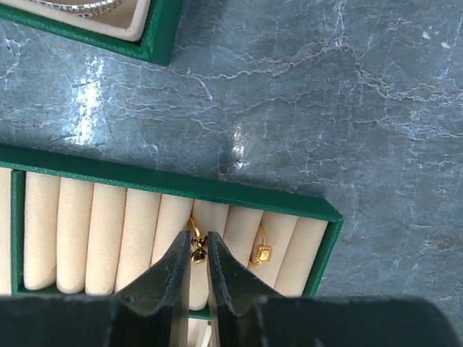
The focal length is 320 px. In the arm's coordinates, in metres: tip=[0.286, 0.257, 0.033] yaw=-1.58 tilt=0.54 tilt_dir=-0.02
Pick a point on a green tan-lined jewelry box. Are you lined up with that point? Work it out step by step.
Green tan-lined jewelry box: at (23, 160)
Going straight down, the gripper lands at: (198, 232)
Gap right in the image ≈ -0.079 m
Gap up in the image ≈ 0.036 m
Image right, in the arm's axes = (cos(yaw), sin(yaw)) = (cos(-1.58), sin(-1.58)) = (-0.009, -1.000)
Image up, in the arm's axes = (-sin(yaw), cos(yaw)) = (1.000, -0.009)
Move = gap right * image right + gap up * image up = -0.079 * (-0.009, -1.000) + 0.036 * (1.000, -0.009) = (0.037, 0.079) m
Goal = tip + move = (0.286, 0.257) + (0.037, 0.079) = (0.323, 0.336) m
Length of the move = sqrt(0.037^2 + 0.079^2) = 0.087 m
Lined up (within 0.02 m)? 0.087 >= 0.02, so no
